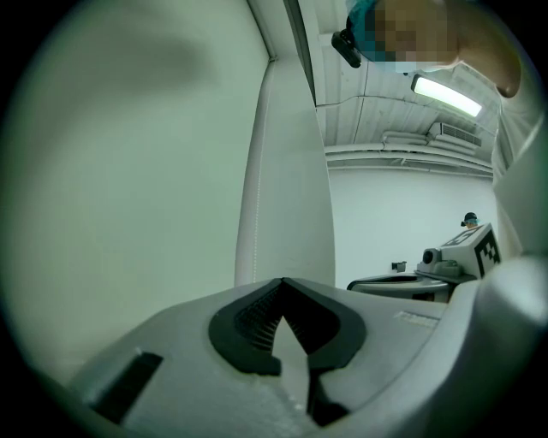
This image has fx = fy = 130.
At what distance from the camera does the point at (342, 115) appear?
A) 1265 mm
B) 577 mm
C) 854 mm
A
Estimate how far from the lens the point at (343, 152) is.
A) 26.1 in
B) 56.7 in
B
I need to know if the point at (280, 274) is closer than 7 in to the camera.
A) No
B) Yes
A
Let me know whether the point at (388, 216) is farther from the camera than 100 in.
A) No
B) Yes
A
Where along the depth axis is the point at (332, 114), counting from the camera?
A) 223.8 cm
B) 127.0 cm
B
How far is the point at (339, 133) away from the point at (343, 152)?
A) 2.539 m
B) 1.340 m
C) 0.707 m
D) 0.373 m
D
